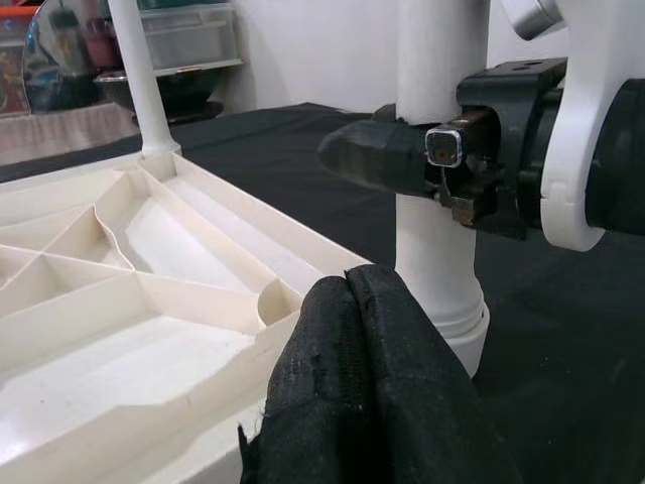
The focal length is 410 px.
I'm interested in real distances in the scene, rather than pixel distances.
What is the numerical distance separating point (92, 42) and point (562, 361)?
4.225 feet

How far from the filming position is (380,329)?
0.070 m

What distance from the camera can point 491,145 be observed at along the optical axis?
0.140m

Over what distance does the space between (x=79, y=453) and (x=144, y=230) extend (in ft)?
0.701

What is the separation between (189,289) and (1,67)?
1167mm

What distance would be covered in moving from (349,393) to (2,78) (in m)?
1.331

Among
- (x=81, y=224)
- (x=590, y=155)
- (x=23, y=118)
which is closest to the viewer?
(x=590, y=155)

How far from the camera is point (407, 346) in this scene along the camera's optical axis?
2.60 inches

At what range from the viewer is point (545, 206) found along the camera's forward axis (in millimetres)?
129

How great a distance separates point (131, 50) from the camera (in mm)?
477

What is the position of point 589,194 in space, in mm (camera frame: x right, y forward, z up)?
(80, 122, 15)

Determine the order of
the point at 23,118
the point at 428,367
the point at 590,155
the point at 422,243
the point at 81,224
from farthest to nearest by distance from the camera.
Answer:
1. the point at 23,118
2. the point at 81,224
3. the point at 422,243
4. the point at 590,155
5. the point at 428,367

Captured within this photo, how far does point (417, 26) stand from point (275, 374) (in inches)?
5.47

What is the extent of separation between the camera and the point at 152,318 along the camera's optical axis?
0.237 m

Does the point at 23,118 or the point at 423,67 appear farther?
the point at 23,118

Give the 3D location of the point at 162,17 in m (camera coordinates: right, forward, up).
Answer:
(-0.372, 0.933, 0.520)

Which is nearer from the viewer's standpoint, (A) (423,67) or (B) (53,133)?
(A) (423,67)

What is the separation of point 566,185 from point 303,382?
10.4 cm

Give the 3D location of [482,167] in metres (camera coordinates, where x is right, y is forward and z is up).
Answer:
(0.055, 0.141, 0.026)

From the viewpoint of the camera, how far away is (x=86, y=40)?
107.6 centimetres

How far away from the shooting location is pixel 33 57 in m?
1.034

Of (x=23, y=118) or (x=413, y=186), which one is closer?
(x=413, y=186)

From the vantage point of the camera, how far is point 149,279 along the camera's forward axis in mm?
234
